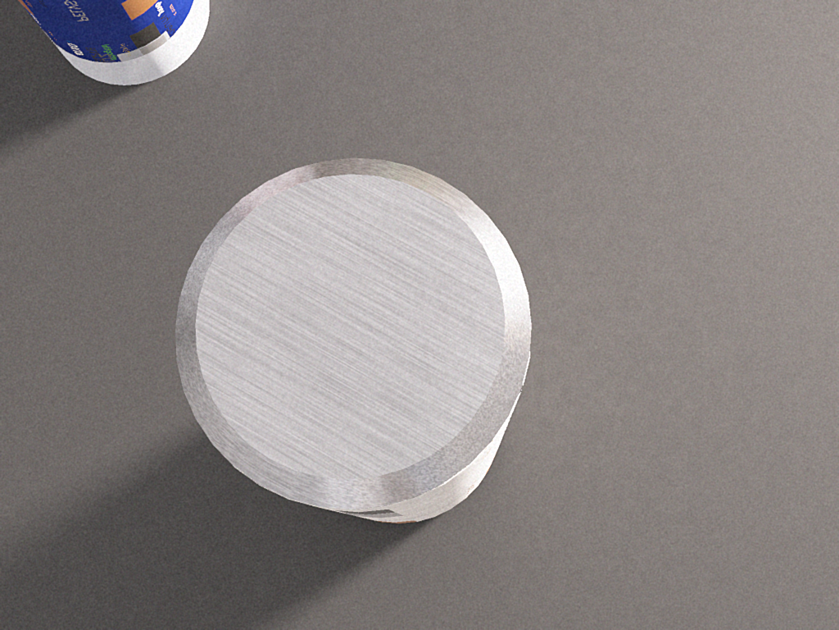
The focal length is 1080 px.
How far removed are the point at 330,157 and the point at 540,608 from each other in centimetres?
13.4

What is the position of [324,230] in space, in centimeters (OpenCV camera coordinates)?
(-1.4, -1.3, 15.9)

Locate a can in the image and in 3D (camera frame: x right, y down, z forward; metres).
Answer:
(356, 339), at (-0.009, 0.003, 0.156)

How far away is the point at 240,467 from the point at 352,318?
2.7cm

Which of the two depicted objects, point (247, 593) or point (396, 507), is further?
point (247, 593)

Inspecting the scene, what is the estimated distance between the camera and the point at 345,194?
0.525 feet

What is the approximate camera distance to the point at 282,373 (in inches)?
6.10

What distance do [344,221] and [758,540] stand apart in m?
0.170

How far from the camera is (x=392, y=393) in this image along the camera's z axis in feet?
0.505

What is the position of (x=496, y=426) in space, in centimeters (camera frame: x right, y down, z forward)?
(1.1, 1.6, 15.6)

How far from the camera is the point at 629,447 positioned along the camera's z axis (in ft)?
0.931

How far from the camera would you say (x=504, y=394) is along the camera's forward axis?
0.155 m

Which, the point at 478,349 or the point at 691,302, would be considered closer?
the point at 478,349

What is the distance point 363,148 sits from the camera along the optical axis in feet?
0.995

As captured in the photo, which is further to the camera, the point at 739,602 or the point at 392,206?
the point at 739,602

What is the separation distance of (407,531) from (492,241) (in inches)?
5.50

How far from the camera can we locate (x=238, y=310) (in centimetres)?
15.7

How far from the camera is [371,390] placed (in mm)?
154
